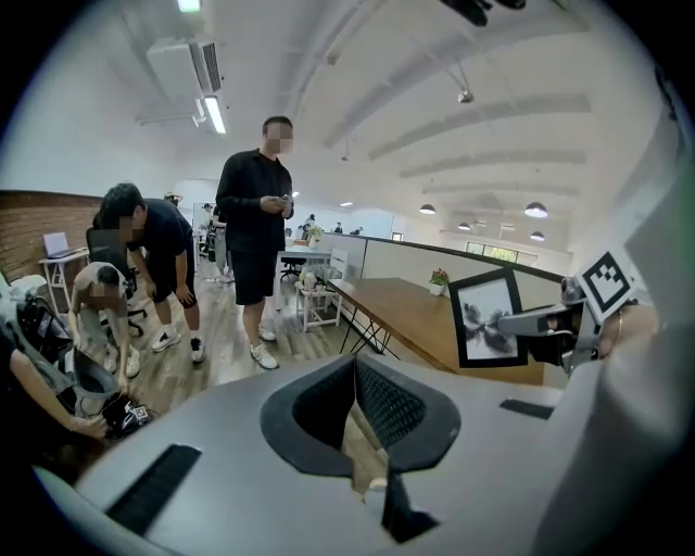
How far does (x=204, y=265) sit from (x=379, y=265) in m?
4.21

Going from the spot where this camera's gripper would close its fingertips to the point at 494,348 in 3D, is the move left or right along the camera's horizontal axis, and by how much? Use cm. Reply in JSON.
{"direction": "right", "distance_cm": 23.7}

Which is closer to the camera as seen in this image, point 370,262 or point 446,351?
point 446,351

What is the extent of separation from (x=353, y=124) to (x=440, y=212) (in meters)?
4.45

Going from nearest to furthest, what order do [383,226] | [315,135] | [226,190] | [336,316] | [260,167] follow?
[226,190], [260,167], [336,316], [315,135], [383,226]

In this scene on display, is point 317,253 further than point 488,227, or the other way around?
point 488,227

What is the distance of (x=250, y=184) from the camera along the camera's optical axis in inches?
31.01

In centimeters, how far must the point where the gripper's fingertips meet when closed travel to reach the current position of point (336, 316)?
191.4

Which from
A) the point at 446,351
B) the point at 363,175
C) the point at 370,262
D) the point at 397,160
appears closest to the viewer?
the point at 446,351

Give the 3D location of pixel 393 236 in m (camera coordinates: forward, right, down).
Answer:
(5.733, 1.512, -1.383)

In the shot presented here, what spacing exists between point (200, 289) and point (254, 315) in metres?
2.03

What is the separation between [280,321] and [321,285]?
667 mm

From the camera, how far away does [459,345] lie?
26.0 cm

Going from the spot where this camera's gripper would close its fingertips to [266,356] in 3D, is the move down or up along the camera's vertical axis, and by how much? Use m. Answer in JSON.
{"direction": "down", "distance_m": 0.603}

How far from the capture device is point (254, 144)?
292.3 cm

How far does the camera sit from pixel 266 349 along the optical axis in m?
1.28

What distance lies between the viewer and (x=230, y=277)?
102.78 inches

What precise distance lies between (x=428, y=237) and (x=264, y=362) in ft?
20.32

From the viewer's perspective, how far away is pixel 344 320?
1.92 metres

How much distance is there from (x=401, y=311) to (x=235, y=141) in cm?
478.6

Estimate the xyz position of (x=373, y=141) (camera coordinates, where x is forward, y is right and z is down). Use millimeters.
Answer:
(3399, 527, -3298)

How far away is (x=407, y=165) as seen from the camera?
418.7cm

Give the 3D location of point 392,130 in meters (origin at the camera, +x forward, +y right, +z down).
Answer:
(2.896, 0.906, -3.195)

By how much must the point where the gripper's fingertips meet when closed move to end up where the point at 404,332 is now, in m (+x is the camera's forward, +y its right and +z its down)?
(0.380, 0.159, 0.132)

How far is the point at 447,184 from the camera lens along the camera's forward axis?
4408 mm

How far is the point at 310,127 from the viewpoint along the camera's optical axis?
286.2 cm

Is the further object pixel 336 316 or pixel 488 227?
pixel 488 227
